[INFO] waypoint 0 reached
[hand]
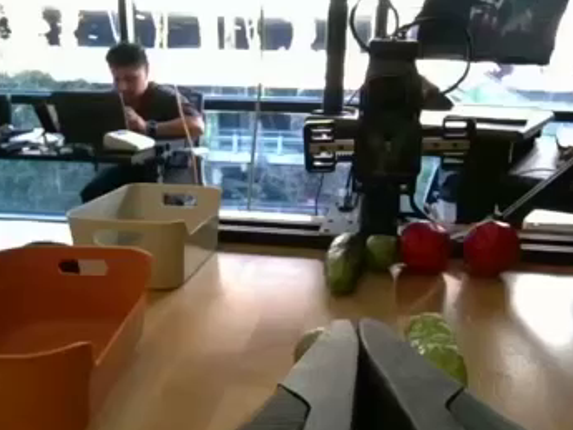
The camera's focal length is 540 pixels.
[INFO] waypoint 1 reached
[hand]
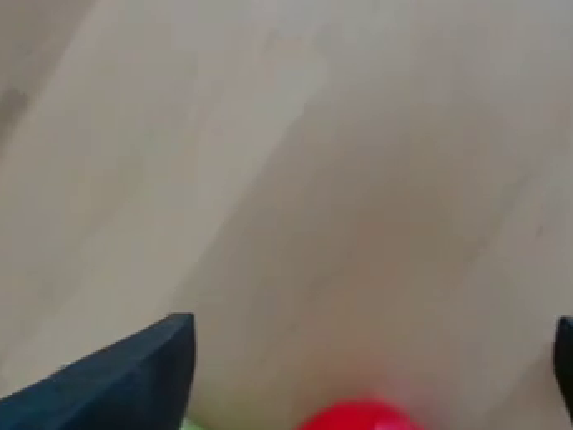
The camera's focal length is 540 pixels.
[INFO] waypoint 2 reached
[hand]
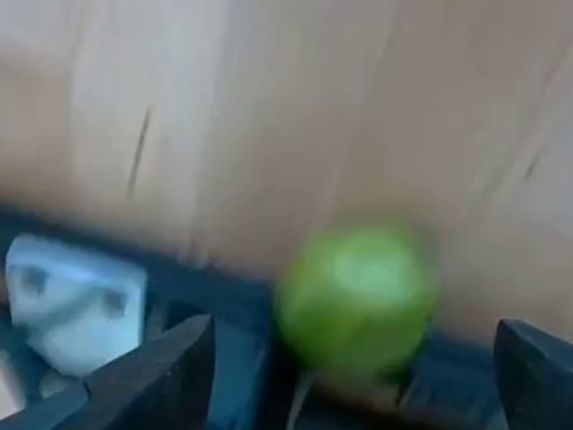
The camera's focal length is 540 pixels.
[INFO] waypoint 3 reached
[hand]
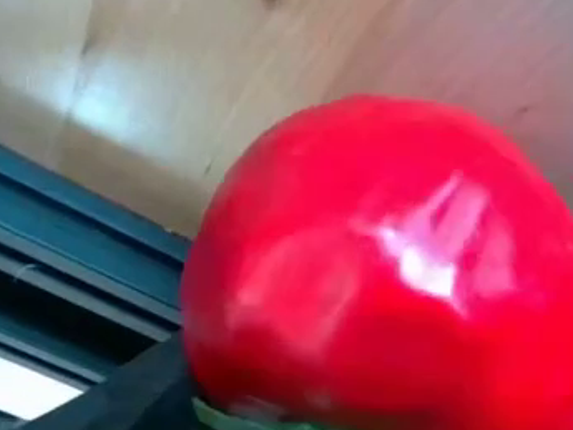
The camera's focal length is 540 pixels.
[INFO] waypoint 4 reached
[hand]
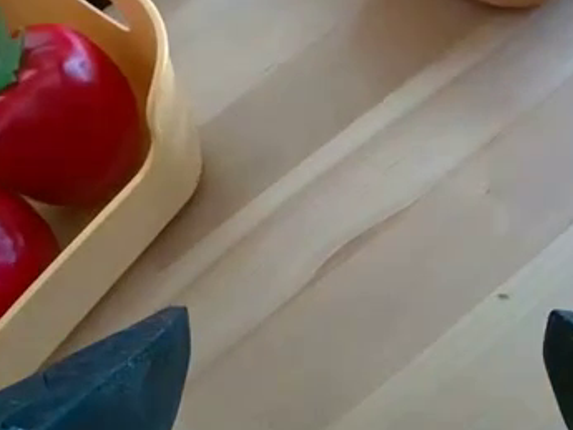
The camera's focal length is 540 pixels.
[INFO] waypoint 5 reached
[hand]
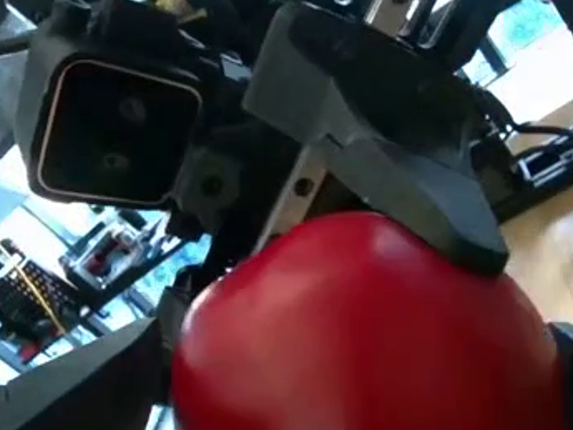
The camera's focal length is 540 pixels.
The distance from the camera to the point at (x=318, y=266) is 90 mm.
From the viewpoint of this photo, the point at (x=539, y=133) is 536 mm away.
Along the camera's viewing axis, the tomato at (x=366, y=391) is 79 mm out.
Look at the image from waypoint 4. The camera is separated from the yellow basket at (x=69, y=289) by 194 mm.
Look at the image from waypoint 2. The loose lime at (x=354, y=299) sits 166 mm from the camera.
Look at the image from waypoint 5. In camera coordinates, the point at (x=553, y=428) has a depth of 84 mm.
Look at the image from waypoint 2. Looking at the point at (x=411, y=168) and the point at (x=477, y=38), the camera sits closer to the point at (x=477, y=38).
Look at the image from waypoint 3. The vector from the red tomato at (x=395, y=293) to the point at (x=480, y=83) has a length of 58 mm.
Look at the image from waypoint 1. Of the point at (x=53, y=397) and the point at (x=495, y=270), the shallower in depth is the point at (x=53, y=397).
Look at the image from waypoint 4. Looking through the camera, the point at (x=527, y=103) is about 228 mm away.
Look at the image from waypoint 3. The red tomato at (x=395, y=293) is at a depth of 65 mm.
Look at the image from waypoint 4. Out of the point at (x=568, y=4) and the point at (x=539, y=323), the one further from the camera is the point at (x=568, y=4).
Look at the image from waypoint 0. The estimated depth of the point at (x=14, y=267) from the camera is 495 mm.
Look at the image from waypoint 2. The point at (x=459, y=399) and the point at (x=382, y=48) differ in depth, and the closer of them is the point at (x=382, y=48).
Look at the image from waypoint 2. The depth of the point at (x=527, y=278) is 194 mm.
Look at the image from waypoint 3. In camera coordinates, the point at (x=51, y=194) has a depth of 145 mm.
